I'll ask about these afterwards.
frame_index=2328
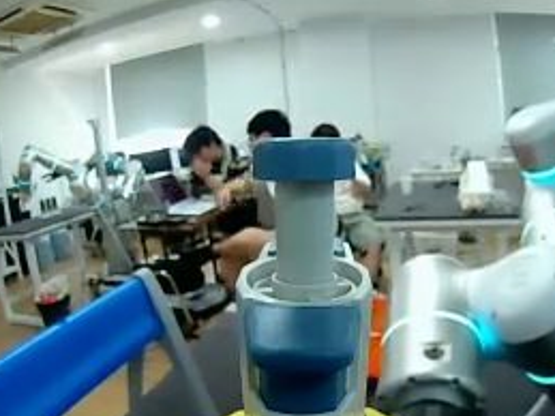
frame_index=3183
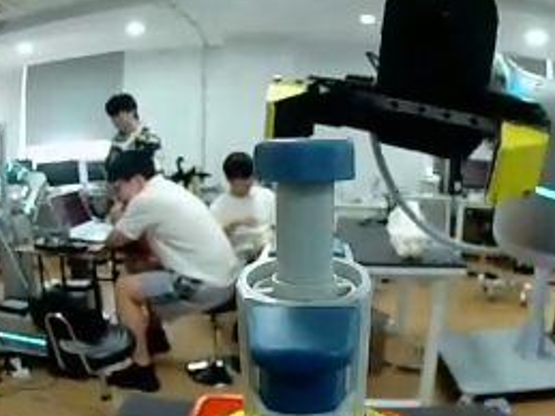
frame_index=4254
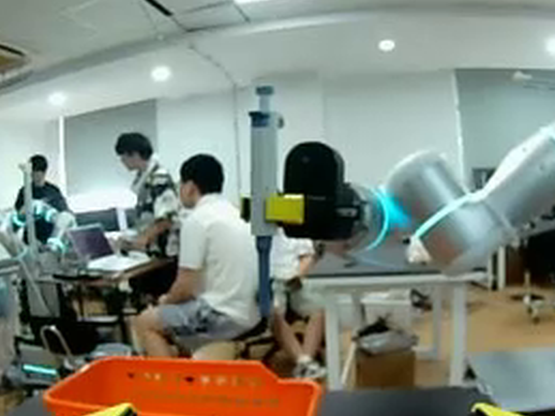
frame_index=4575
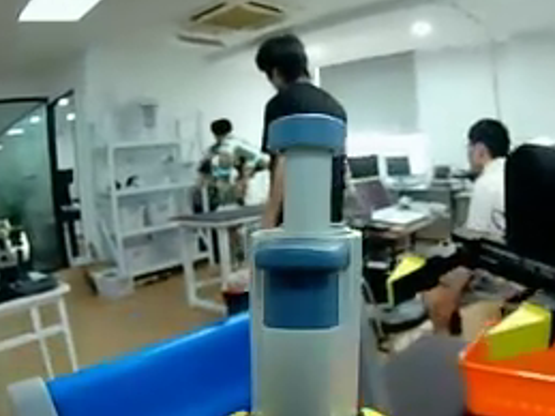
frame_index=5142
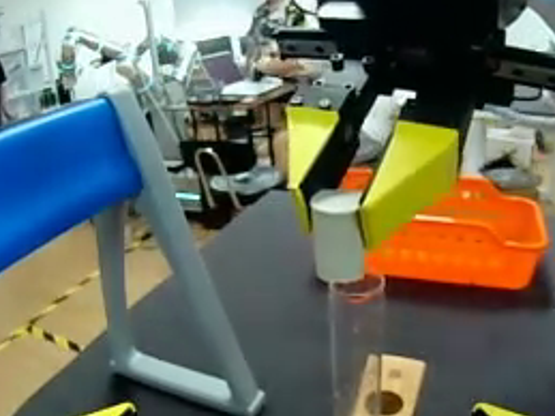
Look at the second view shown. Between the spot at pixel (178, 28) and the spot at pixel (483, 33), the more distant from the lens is the spot at pixel (178, 28).
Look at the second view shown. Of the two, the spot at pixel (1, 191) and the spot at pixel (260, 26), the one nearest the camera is the spot at pixel (1, 191).
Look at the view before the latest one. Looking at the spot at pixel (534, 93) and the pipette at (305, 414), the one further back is the spot at pixel (534, 93).
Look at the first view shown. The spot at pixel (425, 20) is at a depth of 16ft.
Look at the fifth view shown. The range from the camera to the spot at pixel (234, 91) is 8ft.
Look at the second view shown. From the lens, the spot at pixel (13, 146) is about 18ft away.
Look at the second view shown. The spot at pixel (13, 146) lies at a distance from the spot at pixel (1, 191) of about 12ft.
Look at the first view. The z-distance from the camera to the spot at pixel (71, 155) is 19ft.
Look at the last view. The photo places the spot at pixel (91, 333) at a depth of 6ft.
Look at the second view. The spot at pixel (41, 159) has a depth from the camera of 19ft.
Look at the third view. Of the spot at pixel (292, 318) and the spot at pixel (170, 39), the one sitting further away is the spot at pixel (170, 39).
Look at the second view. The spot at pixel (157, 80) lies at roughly 18ft from the camera.
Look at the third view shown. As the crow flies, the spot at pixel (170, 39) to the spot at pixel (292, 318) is 9ft.
